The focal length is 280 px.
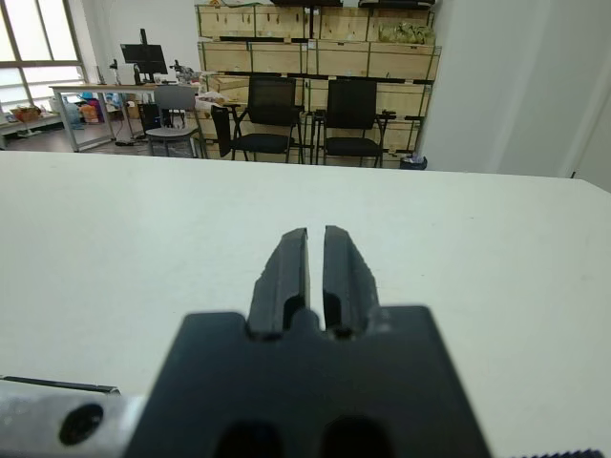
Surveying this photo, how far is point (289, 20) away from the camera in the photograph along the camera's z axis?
106.72 inches

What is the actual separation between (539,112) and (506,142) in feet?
0.983

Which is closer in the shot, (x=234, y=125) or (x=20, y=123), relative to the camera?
(x=234, y=125)

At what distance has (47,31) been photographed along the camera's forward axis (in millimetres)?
3759

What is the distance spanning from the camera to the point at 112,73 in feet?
12.691

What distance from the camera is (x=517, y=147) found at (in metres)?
2.338

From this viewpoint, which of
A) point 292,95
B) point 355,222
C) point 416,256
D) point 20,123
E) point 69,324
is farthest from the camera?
point 20,123

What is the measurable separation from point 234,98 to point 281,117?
626 millimetres

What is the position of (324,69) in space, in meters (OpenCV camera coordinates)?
(0.086, -1.690, 2.719)

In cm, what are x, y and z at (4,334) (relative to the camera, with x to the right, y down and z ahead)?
(-23.2, 6.7, 20.2)

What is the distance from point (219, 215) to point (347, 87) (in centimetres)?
264.1

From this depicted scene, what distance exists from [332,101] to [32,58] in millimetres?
4407

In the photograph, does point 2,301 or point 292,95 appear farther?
point 292,95

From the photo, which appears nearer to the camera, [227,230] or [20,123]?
[227,230]

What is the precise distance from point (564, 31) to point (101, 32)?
5.124m

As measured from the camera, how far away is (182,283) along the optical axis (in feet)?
0.869

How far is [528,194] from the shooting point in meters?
0.548

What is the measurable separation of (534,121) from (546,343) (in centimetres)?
273.9

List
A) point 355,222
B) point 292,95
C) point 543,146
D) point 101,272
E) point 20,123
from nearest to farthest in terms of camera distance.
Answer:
point 101,272, point 355,222, point 543,146, point 292,95, point 20,123

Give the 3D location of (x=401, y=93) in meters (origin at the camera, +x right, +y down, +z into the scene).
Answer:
(0.829, -1.453, 2.722)

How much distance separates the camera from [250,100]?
2730mm

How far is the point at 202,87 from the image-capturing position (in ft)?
9.808

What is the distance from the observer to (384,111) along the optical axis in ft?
9.130
